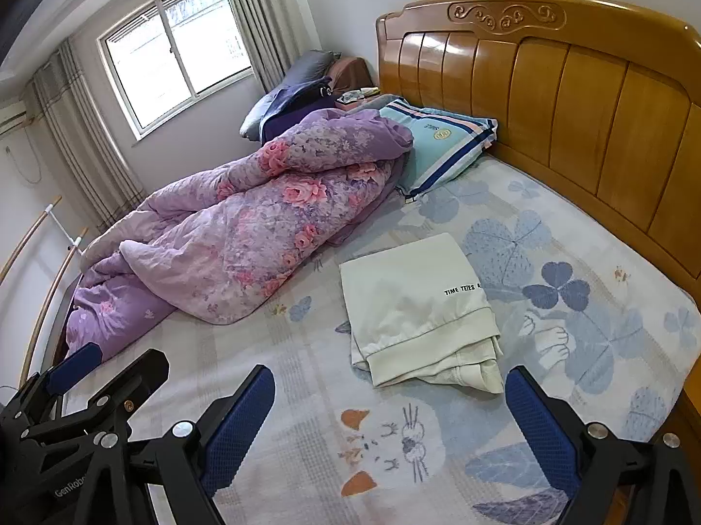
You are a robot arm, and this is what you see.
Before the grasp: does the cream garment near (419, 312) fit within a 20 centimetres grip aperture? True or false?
false
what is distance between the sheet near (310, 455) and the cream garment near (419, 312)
340 millimetres
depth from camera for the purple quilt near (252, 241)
719 millimetres
